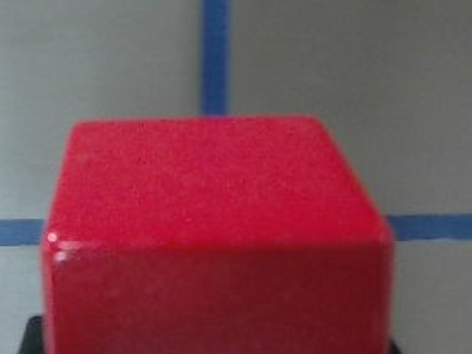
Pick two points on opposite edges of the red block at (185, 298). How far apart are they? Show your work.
Actual span ≈ 5.1 cm
Opposite edges: (45, 298), (389, 298)
Span in the image = 389 - 45 = 344 px
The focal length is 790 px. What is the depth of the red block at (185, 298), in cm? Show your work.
Depth = focal length * actual span / span in the image = 790 * 5.1 / 344 = 11.7 cm
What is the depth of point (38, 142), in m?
0.296
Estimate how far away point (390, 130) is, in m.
0.288
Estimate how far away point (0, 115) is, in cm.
29.5
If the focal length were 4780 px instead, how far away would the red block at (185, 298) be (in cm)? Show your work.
Depth = focal length * actual span / span in the image = 4780 * 5.1 / 344 = 70.9 cm
